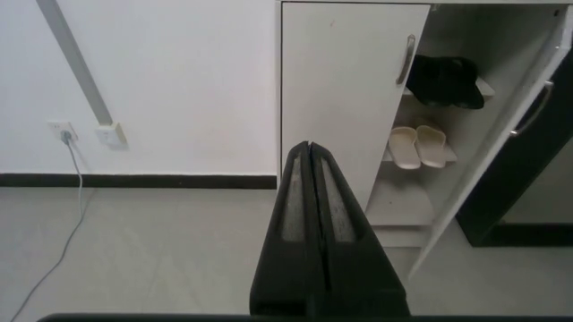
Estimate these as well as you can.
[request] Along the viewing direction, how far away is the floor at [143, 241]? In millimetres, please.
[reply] 976mm.
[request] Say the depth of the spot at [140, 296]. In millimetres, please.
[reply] It's 855mm away.
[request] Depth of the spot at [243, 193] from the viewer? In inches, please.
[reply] The spot at [243, 193] sits about 44in away.
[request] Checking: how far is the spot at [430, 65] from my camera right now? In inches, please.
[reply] 26in or so.
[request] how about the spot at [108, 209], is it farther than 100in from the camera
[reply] No
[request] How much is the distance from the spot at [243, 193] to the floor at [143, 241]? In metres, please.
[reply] That's roughly 0.37m.
